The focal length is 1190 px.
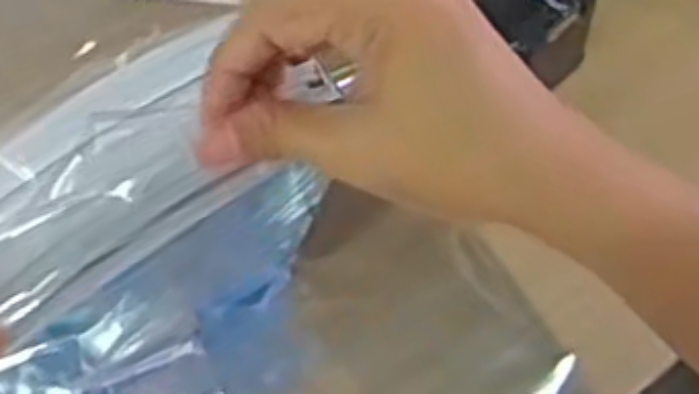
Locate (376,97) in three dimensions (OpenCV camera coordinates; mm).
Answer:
(8, -29, 341)

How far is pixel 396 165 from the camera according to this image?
342mm

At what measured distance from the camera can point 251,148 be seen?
0.364m

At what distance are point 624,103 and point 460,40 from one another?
477 mm

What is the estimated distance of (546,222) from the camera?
0.348m

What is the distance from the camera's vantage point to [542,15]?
64.3cm

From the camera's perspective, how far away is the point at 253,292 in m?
0.681

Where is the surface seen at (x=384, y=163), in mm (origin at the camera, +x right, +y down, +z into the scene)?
(10, -10, 343)

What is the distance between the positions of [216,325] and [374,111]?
0.337 meters

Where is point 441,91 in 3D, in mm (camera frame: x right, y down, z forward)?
(26, -30, 335)

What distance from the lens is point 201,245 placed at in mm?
672

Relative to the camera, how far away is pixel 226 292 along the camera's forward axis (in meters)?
0.680

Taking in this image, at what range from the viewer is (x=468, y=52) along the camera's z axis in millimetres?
339

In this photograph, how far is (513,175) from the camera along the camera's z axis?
0.342m

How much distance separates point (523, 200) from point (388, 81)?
5.1 centimetres
